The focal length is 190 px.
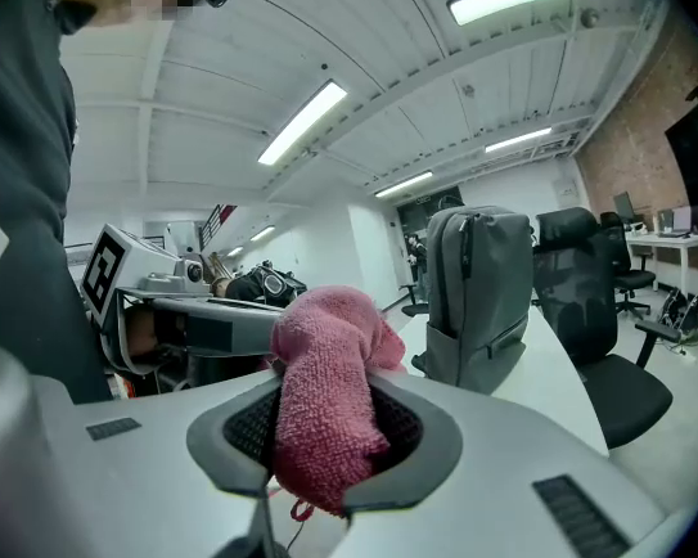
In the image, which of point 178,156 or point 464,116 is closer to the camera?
point 178,156

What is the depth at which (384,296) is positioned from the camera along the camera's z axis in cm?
445.4

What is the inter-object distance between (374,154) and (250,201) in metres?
2.43

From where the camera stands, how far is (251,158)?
2.30 metres

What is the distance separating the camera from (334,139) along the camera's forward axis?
7.088 ft

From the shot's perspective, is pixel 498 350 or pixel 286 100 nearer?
pixel 498 350

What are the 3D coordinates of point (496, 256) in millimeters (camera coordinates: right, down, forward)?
(270, -38, 315)

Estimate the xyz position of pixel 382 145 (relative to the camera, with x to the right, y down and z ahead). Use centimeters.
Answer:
(60.0, -218.3, 282.5)

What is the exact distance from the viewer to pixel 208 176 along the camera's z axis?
7.659 feet

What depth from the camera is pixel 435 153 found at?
3291 mm

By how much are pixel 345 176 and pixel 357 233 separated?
1.20m

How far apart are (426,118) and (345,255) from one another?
2.83 m

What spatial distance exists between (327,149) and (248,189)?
1802mm

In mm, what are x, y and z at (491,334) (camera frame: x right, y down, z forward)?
(284, 111, 341)

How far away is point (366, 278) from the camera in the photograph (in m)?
4.01

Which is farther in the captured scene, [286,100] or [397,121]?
[397,121]

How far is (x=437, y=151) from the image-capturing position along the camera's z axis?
321.8 centimetres

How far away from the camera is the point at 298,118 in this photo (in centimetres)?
138.5

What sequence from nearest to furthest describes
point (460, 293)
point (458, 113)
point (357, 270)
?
point (460, 293), point (458, 113), point (357, 270)

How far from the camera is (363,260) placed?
399.1cm

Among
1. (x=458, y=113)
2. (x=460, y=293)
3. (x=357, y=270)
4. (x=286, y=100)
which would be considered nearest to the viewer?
(x=460, y=293)

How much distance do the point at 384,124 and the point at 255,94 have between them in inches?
69.04

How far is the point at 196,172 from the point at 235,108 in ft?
4.44
